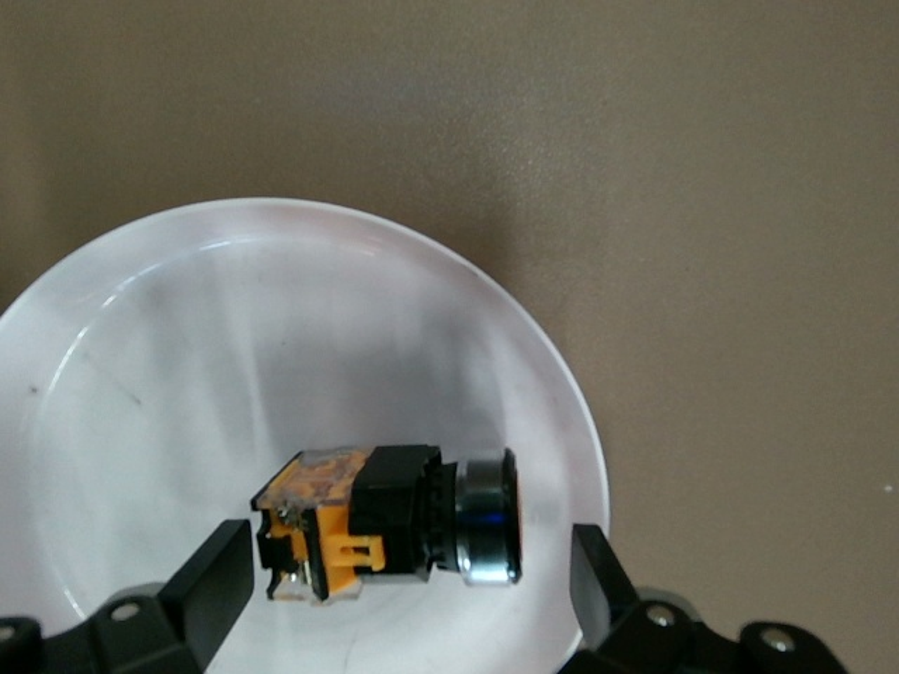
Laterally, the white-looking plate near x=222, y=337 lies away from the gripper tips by 5.6 centimeters to the left.
